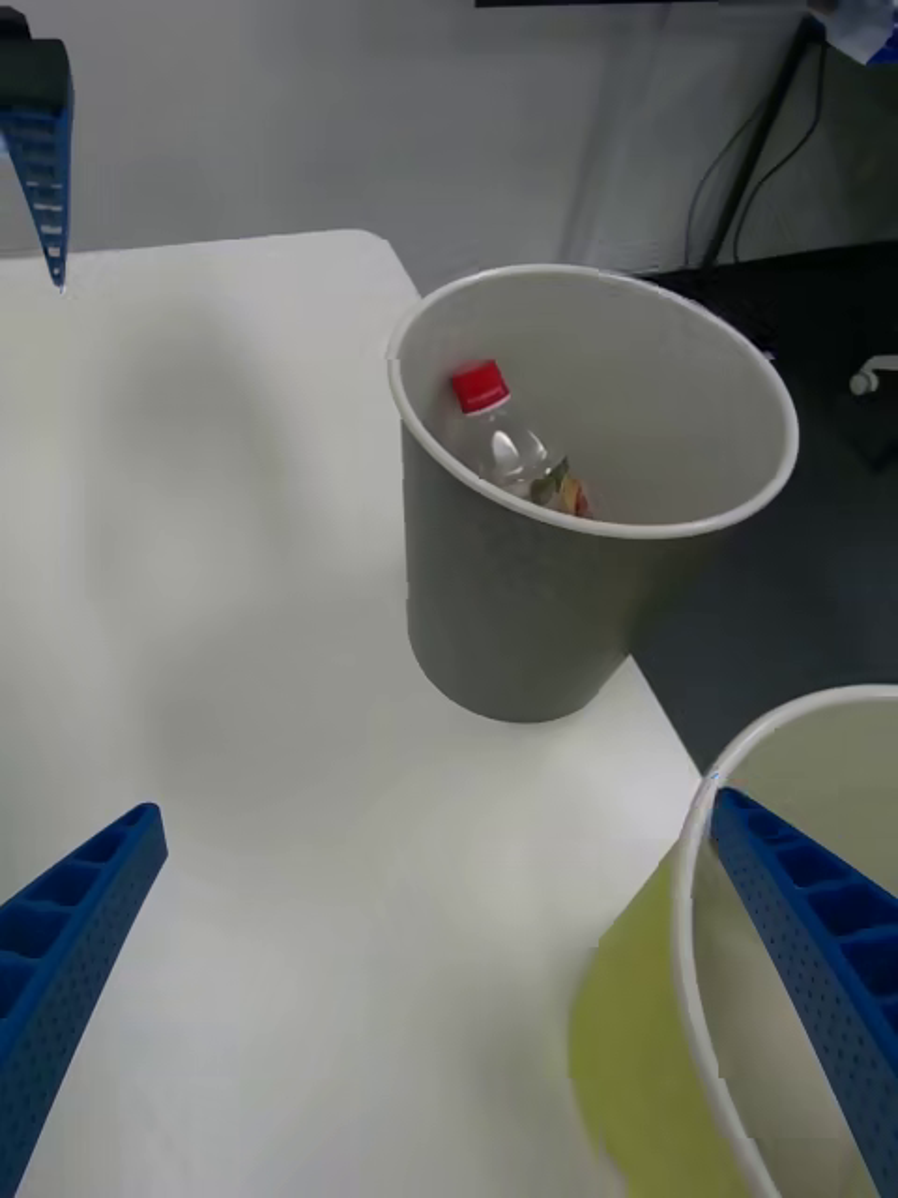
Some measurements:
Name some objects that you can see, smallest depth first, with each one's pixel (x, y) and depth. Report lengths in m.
1. yellow trash bin: [693, 1066], 0.201 m
2. clear plastic bottle: [491, 435], 0.437 m
3. gray trash bin: [678, 429], 0.457 m

